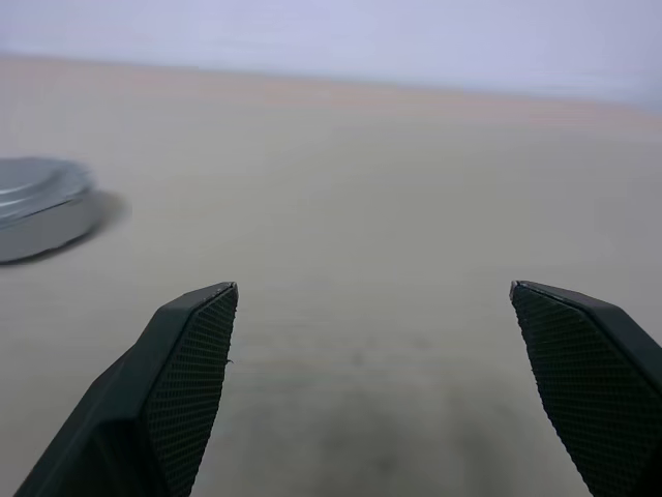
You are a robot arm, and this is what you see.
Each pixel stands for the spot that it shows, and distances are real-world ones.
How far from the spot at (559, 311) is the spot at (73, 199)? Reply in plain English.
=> Between the spot at (73, 199) and the spot at (559, 311), the distance is 21.7 centimeters.
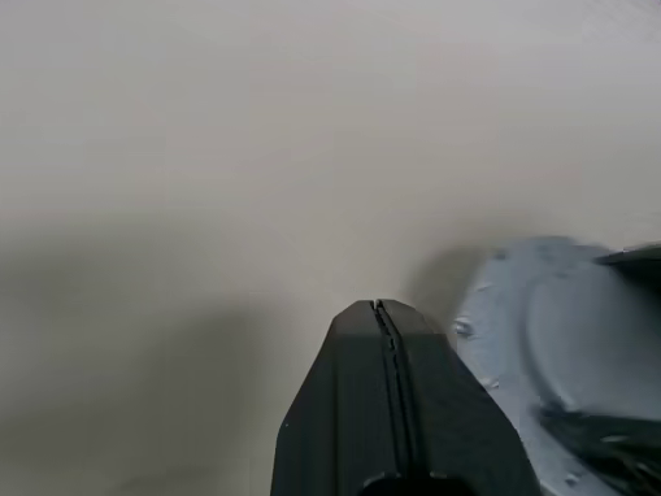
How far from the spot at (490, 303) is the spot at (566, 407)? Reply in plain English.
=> Between the spot at (566, 407) and the spot at (490, 303), the distance is 3.6 centimeters.
